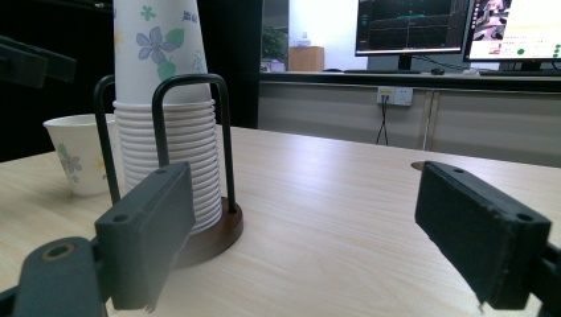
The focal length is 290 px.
Query: I'm checking: point (393, 79) further than 3000 mm from the camera? Answer yes or no.
Result: no
Query: Between point (203, 172) and point (57, 46), what's the distance? Roughly is fine.
Result: 1197 mm
Query: Tell me the distance between the camera and point (201, 70). Roughly is fine.
Result: 205 mm
